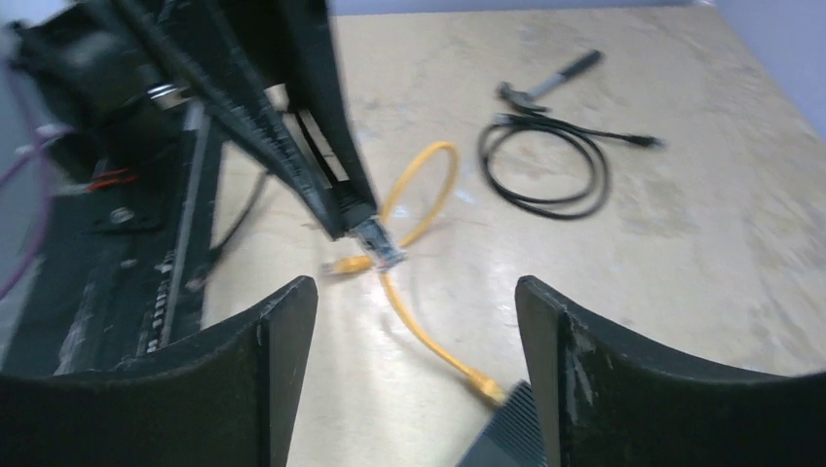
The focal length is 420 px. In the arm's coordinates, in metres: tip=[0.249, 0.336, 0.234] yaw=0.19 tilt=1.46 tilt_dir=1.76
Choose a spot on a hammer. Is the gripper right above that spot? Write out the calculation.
Hammer: pixel (520, 99)
Spot straight below the gripper: (404, 442)
Gap right in the image ≈ 0.127 m
Gap up in the image ≈ 0.359 m
Image right, in the arm's axes = (cos(yaw), sin(yaw)) = (cos(0.19), sin(0.19)) = (0.982, 0.189)
Image up, in the arm's axes = (-sin(yaw), cos(yaw)) = (-0.189, 0.982)
Move = gap right · image right + gap up · image up = 0.127 · (0.982, 0.189) + 0.359 · (-0.189, 0.982) = (0.057, 0.377) m
Target = tip + move = (0.249, 0.336) + (0.057, 0.377) = (0.306, 0.713) m
Length of the move = √(0.057² + 0.377²) = 0.381 m
Lined up (within 0.02 m)? 0.381 ≥ 0.02, so no
